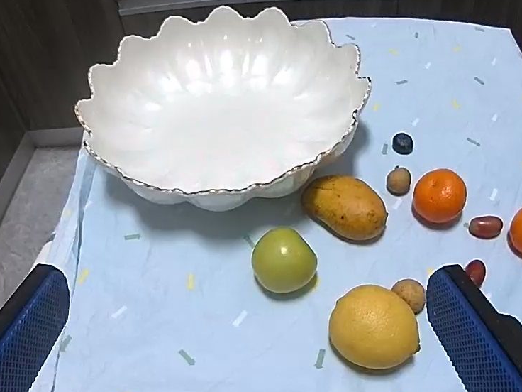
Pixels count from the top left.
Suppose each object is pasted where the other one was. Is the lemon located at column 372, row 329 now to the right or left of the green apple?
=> left
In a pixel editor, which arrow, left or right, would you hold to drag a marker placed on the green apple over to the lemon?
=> right
